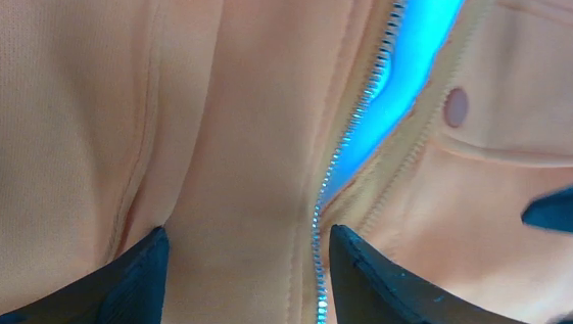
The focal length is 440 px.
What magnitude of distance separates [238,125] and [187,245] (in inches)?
1.78

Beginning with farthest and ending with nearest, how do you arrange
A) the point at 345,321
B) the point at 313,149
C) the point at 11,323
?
the point at 313,149 > the point at 345,321 > the point at 11,323

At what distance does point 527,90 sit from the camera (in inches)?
8.32

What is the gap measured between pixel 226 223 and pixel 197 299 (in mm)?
30

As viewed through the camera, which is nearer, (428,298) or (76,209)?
(428,298)

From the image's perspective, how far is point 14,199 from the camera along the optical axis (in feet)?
0.397

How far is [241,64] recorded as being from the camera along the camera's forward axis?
141 mm

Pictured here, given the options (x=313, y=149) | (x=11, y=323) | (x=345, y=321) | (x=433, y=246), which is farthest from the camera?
(x=433, y=246)

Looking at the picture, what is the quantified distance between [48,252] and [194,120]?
0.062 meters

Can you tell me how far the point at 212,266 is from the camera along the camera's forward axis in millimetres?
153

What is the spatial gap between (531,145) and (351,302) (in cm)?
15.4

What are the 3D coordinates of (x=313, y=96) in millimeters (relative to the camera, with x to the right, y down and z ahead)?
(8, -21, 146)

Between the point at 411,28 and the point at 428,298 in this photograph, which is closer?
the point at 428,298

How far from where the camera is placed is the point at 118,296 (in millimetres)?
88

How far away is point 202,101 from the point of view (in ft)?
0.459

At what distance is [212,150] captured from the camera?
5.68 inches

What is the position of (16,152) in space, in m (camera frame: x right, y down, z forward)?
(-0.076, -0.003, 0.119)

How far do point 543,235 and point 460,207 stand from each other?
0.055 metres

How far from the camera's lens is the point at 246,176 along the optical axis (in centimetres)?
14.9

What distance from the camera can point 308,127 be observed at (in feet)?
0.487

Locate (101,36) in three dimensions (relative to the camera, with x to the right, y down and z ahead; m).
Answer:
(-0.053, -0.036, 0.123)

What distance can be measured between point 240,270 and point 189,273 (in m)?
0.018

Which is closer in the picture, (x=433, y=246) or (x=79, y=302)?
(x=79, y=302)
